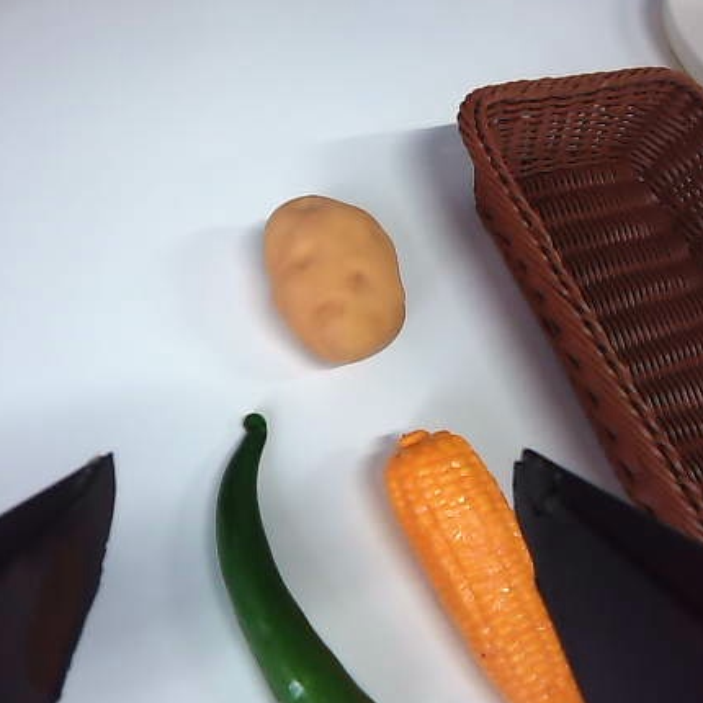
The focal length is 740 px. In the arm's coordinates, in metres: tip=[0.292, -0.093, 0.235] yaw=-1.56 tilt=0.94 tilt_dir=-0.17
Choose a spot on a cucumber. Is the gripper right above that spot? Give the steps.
Cucumber: pixel (273, 597)
Going straight down, the gripper lands at: (191, 660)
Gap right in the picture ≈ 0.026 m
Gap up in the picture ≈ 0.017 m
Picture right, in the arm's axes = (cos(yaw), sin(yaw)) = (cos(-1.56), sin(-1.56)) = (0.011, -1.000)
Picture up, in the arm's axes = (-sin(yaw), cos(yaw)) = (1.000, 0.011)
Move = gap right × picture right + gap up × picture up = 0.026 × (0.011, -1.000) + 0.017 × (1.000, 0.011) = (0.017, -0.026) m
Target = tip + move = (0.292, -0.093) + (0.017, -0.026) = (0.309, -0.119) m
Length of the move = √(0.017² + (-0.026)²) = 0.031 m
Lined up (within 0.02 m)? 0.031 ≥ 0.02, so no
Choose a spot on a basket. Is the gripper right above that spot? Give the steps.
Basket: pixel (664, 296)
Going straight down, the gripper lands at: (191, 660)
Gap right in the picture ≈ 0.262 m
Gap up in the picture ≈ 0.206 m
Picture right, in the arm's axes = (cos(yaw), sin(yaw)) = (cos(-1.56), sin(-1.56)) = (0.011, -1.000)
Picture up, in the arm's axes = (-sin(yaw), cos(yaw)) = (1.000, 0.011)
Move = gap right × picture right + gap up × picture up = 0.262 × (0.011, -1.000) + 0.206 × (1.000, 0.011) = (0.209, -0.260) m
Target = tip + move = (0.292, -0.093) + (0.209, -0.260) = (0.501, -0.353) m
Length of the move = √(0.209² + (-0.260)²) = 0.334 m
Lined up (within 0.02 m)? 0.334 ≥ 0.02, so no
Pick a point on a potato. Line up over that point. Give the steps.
Potato: pixel (335, 278)
Going straight down, the gripper lands at: (191, 660)
Gap right in the picture ≈ 0.046 m
Gap up in the picture ≈ 0.156 m
Picture right, in the arm's axes = (cos(yaw), sin(yaw)) = (cos(-1.56), sin(-1.56)) = (0.011, -1.000)
Picture up, in the arm's axes = (-sin(yaw), cos(yaw)) = (1.000, 0.011)
Move = gap right × picture right + gap up × picture up = 0.046 × (0.011, -1.000) + 0.156 × (1.000, 0.011) = (0.157, -0.044) m
Target = tip + move = (0.292, -0.093) + (0.157, -0.044) = (0.449, -0.137) m
Length of the move = √(0.157² + (-0.044)²) = 0.163 m
Lined up already (within 0.02 m)? 0.163 ≥ 0.02, so no
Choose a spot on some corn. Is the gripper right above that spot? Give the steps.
Corn: pixel (483, 563)
Going straight down, the gripper lands at: (191, 660)
Gap right in the picture ≈ 0.109 m
Gap up in the picture ≈ 0.032 m
Picture right, in the arm's axes = (cos(yaw), sin(yaw)) = (cos(-1.56), sin(-1.56)) = (0.011, -1.000)
Picture up, in the arm's axes = (-sin(yaw), cos(yaw)) = (1.000, 0.011)
Move = gap right × picture right + gap up × picture up = 0.109 × (0.011, -1.000) + 0.032 × (1.000, 0.011) = (0.033, -0.109) m
Target = tip + move = (0.292, -0.093) + (0.033, -0.109) = (0.325, -0.202) m
Length of the move = √(0.033² + (-0.109)²) = 0.114 m
Lined up (within 0.02 m)? 0.114 ≥ 0.02, so no
